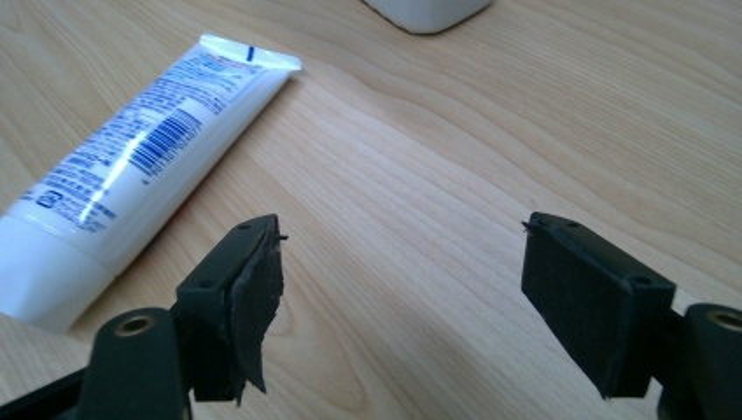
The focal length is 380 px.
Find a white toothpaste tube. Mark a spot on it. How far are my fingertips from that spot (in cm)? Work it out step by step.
Where the fingertips would meet: at (400, 232), depth ≈ 11.2 cm
White toothpaste tube: at (83, 221), depth ≈ 12.8 cm
Forward = object depth - fingertip depth = 12.8 - 11.2 = 1.6 cm
Right of the fingertips ≈ -10.6 cm
Down from the fingertips ≈ -0.3 cm
Distance = sqrt(forward^2 + right^2 + down^2) = sqrt(1.6^2 + (-10.6)^2 + (-0.3)^2) = 10.7 cm
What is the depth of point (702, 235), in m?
0.149
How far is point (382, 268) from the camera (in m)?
0.148
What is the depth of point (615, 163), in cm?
16.7
